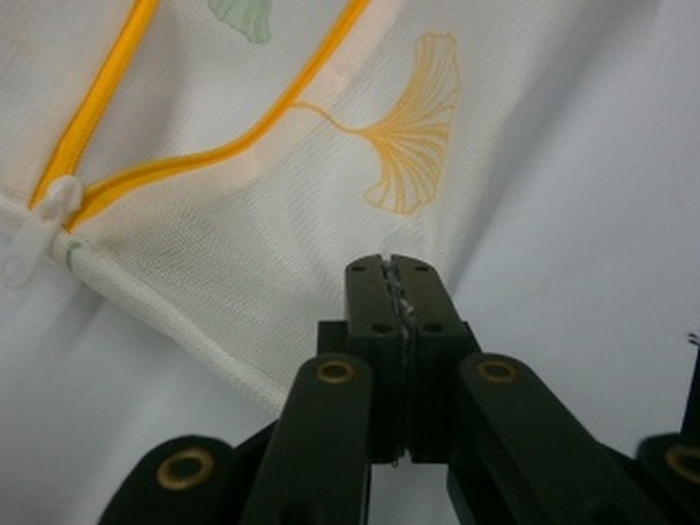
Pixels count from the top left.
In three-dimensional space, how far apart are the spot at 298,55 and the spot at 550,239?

3.5 in

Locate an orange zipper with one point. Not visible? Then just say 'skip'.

95,103

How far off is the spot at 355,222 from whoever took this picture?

4.7 in

